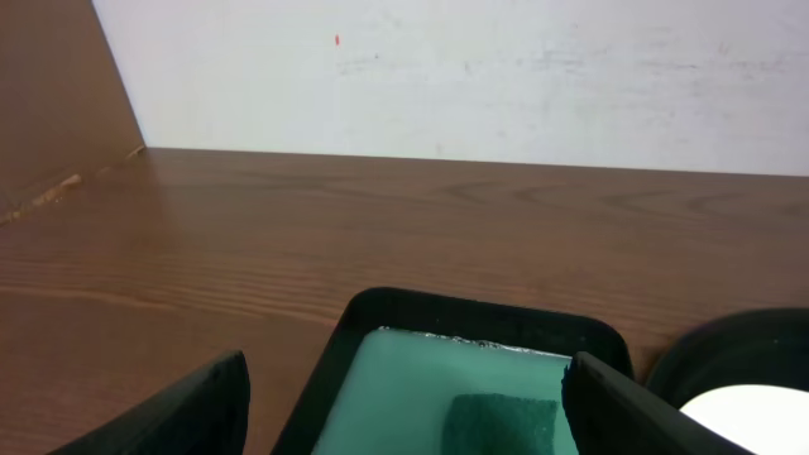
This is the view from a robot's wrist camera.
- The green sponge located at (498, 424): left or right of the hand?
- right
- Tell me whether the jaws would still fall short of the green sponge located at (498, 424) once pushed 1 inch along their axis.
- yes
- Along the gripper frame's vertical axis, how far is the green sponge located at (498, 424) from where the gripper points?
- 0.127 m down
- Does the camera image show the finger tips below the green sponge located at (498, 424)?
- no
